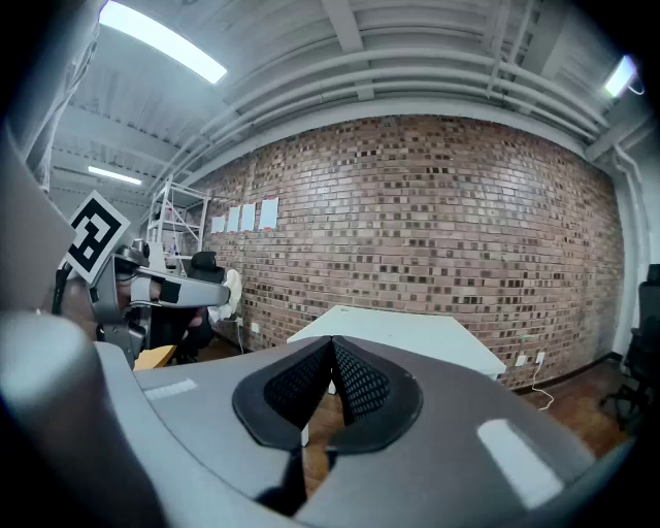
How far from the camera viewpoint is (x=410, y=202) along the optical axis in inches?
38.15

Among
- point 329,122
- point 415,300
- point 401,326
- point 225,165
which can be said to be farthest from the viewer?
point 225,165

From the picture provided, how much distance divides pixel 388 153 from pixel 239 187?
5.382 feet

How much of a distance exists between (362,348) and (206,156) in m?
3.509

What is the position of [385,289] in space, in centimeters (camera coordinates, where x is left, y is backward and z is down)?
(-35.9, -101.2, 19.1)

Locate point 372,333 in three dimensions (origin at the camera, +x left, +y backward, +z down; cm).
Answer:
(-18.4, -65.3, 32.8)

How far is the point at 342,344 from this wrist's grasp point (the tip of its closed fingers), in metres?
0.019

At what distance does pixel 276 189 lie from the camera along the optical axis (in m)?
1.375

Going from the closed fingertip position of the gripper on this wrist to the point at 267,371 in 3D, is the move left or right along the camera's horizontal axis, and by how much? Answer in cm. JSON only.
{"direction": "left", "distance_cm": 2.3}

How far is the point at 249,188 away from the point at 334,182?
103.4 centimetres

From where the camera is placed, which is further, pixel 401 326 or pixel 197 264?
pixel 197 264

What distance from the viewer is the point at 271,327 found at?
4.373 ft

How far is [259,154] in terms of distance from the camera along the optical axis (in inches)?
59.89

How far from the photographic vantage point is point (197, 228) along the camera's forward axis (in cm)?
180.5

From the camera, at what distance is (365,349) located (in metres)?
0.086

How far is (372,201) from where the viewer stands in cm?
106.3

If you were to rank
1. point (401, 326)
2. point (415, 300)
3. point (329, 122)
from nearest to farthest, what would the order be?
point (401, 326) < point (415, 300) < point (329, 122)

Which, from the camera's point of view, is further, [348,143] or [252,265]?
[252,265]

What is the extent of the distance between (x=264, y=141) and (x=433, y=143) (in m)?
1.788

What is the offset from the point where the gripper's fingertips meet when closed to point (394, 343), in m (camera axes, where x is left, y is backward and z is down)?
(-0.256, -0.447, 0.278)

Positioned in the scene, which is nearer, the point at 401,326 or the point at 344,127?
the point at 401,326

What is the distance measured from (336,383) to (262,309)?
1.495 metres

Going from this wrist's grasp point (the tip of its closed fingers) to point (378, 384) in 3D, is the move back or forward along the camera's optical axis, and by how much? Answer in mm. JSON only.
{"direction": "back", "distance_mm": 47}

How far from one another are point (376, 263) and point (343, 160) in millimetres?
882

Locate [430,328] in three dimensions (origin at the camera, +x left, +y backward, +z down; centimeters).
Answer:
(-50.6, -68.5, 34.7)

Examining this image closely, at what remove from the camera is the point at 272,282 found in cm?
134.0

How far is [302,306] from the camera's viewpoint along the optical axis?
1224 mm
